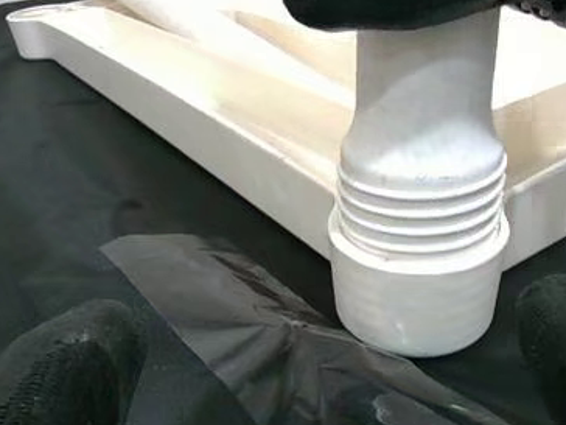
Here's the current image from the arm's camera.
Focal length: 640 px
distance between the spot at pixel (471, 321) and the threaded corner socket located at (420, 304) (mm)	20
viewer distance to the spot at pixel (465, 72) (mm)	158
measured depth of the threaded corner socket located at (420, 304) (mm)	188
the spot at pixel (327, 368) z-depth (mm)	198
front-most of the spot at pixel (160, 256), the spot at pixel (471, 321)	spot at pixel (471, 321)
the spot at pixel (33, 210) camera range (mm)	311
